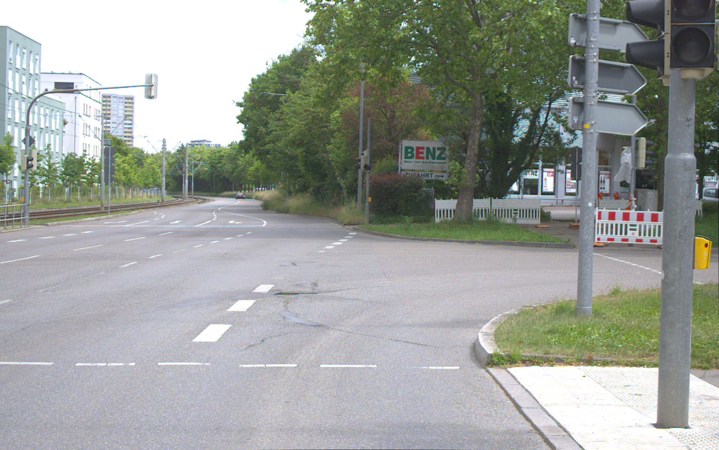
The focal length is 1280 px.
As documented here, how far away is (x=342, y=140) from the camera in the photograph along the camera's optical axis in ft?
199

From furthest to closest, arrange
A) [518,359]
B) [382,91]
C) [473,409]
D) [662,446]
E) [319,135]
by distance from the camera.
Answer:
[319,135] → [382,91] → [518,359] → [473,409] → [662,446]

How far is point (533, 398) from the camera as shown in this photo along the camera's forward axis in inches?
377

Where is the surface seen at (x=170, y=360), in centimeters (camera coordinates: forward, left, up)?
(1152, 167, -125)

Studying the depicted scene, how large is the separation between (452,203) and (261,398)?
40200mm

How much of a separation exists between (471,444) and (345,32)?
36.0 meters

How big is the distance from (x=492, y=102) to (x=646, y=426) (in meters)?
39.2

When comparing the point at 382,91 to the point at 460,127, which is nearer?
the point at 460,127

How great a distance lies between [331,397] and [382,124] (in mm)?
42001

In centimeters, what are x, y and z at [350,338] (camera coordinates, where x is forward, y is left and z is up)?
(1343, 7, -122)

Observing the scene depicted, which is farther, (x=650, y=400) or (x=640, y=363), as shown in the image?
(x=640, y=363)

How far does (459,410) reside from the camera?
29.9ft

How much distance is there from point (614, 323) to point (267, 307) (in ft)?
15.6

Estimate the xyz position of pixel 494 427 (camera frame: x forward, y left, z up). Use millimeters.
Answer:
(8521, -913, -1366)

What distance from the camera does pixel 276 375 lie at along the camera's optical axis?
35.3ft

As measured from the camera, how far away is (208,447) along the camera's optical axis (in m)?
7.94

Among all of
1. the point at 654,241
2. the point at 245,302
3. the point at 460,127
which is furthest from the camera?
the point at 460,127

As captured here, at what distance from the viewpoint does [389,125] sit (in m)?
60.0

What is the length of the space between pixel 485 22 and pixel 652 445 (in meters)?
43.8

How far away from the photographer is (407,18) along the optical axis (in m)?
48.0

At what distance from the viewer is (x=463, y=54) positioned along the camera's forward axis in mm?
45276

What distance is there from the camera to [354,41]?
4258cm
